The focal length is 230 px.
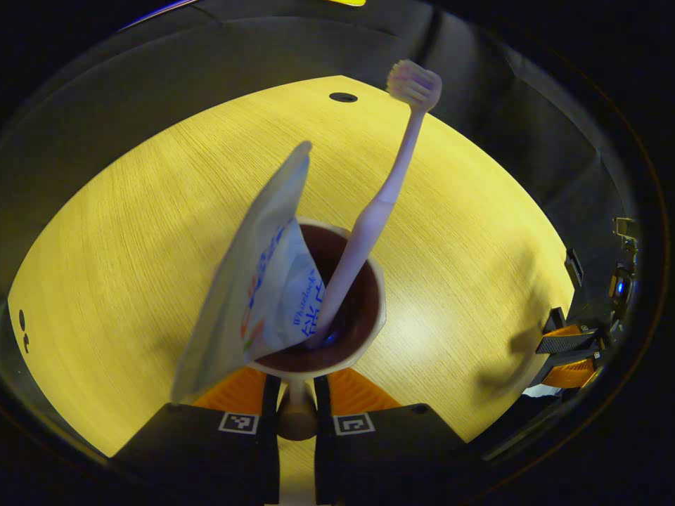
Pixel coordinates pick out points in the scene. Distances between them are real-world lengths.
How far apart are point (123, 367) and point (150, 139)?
1.307 ft

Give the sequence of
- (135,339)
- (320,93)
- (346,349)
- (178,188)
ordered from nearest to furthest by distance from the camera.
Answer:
(346,349) → (135,339) → (178,188) → (320,93)

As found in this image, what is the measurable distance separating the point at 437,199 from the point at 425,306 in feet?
0.495

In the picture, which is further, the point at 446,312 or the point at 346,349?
the point at 446,312

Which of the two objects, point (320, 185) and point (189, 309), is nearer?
point (189, 309)

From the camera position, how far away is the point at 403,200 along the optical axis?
25.0cm

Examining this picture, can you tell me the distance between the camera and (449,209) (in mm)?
259

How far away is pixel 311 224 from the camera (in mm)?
112

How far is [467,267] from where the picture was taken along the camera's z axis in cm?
23.4

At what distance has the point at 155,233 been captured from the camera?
0.190 meters

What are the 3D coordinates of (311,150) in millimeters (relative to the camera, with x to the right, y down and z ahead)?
(-28, -146, 255)

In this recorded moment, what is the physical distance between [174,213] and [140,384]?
22.6 cm

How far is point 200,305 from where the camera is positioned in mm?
174

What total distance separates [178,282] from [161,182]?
0.528ft

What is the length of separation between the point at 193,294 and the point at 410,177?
29.0 cm

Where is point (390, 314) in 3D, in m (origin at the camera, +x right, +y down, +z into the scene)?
(0.051, 0.064, 0.200)

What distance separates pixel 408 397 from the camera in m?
0.174

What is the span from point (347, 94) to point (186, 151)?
1.028 ft

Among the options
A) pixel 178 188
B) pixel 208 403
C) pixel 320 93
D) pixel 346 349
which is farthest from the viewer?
pixel 320 93

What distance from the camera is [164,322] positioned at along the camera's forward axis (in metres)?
0.160

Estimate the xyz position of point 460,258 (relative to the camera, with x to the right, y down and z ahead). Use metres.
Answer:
(0.144, 0.006, 0.236)

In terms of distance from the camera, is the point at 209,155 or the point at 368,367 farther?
the point at 209,155

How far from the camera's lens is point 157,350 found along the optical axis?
147mm
